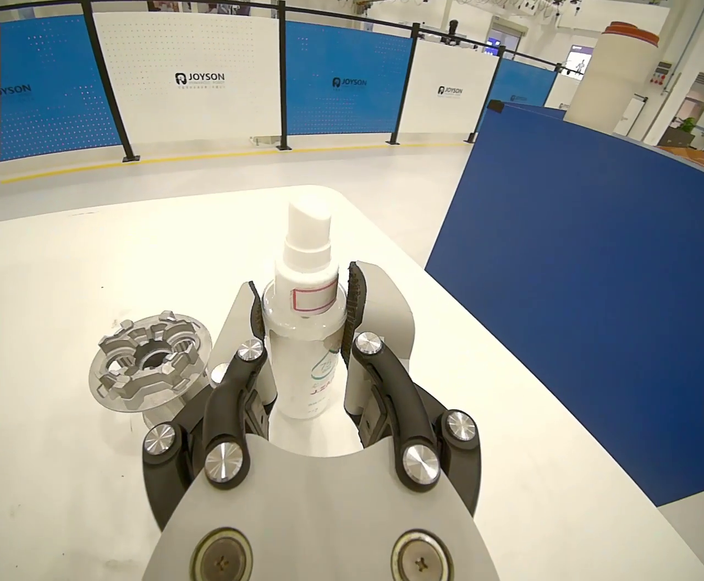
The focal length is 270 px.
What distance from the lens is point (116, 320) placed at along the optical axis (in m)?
0.212

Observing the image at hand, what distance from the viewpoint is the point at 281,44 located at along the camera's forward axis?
214.2cm

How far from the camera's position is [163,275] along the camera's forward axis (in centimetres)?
25.7

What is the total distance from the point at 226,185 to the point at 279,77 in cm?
120.7

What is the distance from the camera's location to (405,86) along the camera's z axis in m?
2.783

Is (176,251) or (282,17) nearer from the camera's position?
(176,251)

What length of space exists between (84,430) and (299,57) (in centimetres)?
296.5

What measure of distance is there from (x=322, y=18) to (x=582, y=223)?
116.71 inches

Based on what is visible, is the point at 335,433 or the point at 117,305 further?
the point at 117,305

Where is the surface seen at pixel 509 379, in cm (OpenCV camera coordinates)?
(13.6, 7.6, 20.0)

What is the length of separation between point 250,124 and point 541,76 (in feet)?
12.870

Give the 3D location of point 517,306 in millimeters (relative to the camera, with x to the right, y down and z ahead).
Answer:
(343, 46, 487)

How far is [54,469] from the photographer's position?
13.2 centimetres

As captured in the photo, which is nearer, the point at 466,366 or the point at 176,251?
the point at 466,366

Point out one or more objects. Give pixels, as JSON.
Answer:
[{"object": "white spray bottle", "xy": [304, 263]}]

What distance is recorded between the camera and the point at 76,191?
169.9 cm

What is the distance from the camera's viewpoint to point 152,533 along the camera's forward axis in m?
0.118

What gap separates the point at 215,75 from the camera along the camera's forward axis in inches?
82.24
